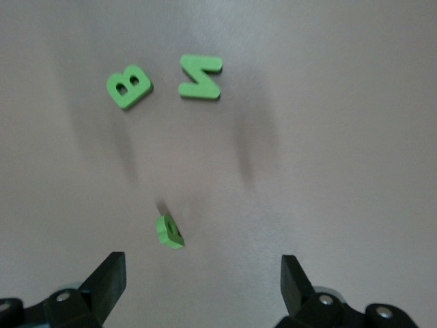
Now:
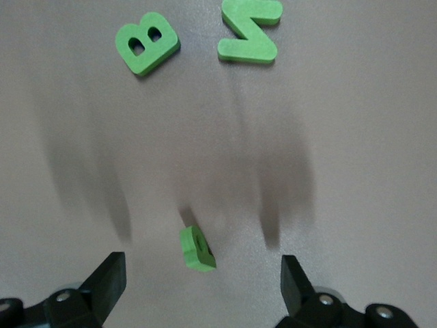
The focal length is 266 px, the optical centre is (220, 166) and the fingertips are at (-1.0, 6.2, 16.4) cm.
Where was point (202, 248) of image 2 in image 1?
[173, 231]
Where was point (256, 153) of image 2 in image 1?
[211, 161]
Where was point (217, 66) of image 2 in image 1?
[179, 101]
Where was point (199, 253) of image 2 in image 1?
[170, 234]
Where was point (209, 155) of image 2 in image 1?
[177, 163]
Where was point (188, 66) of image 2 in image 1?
[159, 101]
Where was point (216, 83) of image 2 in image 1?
[180, 112]
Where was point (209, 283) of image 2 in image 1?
[180, 257]
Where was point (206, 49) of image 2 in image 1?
[171, 89]
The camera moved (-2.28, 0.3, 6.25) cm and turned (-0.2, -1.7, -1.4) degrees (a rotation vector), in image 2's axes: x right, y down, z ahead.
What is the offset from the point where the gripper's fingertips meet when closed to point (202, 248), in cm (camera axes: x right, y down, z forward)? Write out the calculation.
Match in image 1: (173, 231)
Lens distortion: small
With the camera's turn undone = (173, 231) rotated by (0.2, 1.7, 1.4) degrees = (180, 229)
Disparity in x = 180 - 202 = -22 px
Pixels from centre = 180 - 220 = -40 px
Depth = (focal length × move right - pixels from centre × move ahead) / disparity = (266 × (-2.28) - (-40) × 6.25) / (-22) = (-606.48 - (-250)) / (-22) = -356.48 / (-22) = 16.2 cm
Right of the camera = (x - centre x) × depth / focal length = (202 - 220) × 16.2 / 266 = -1.1 cm
Down from the camera = (y - centre y) × depth / focal length = (248 - 166) × 16.2 / 266 = 5.0 cm
Offset = (right, down, depth) - fingertips = (-1.1, 5.0, 16.2) - (-1.0, 6.2, 16.4) = (-0.1, -1.2, -0.2) cm
Would closing now pinch that exact spot? maybe
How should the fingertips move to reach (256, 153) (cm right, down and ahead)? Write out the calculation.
Match in image 1: (211, 161)
Lens distortion: small
With the camera's turn undone = (211, 161) rotated by (0.2, 1.7, 1.4) degrees = (219, 160)
Disparity in x = 219 - 256 = -37 px
Pixels from centre = 219 - 220 = -1 px
Depth = (focal length × move right - pixels from centre × move ahead) / disparity = (266 × (-2.28) - (-1) × 6.25) / (-37) = (-606.48 - (-6.25)) / (-37) = -600.23 / (-37) = 16.2 cm
Right of the camera = (x - centre x) × depth / focal length = (256 - 220) × 16.2 / 266 = 2.2 cm
Down from the camera = (y - centre y) × depth / focal length = (153 - 166) × 16.2 / 266 = -0.8 cm
Offset = (right, down, depth) - fingertips = (2.2, -0.8, 16.2) - (-1.0, 6.2, 16.4) = (3.2, -7.0, -0.2) cm
Would closing now pinch that exact spot? no
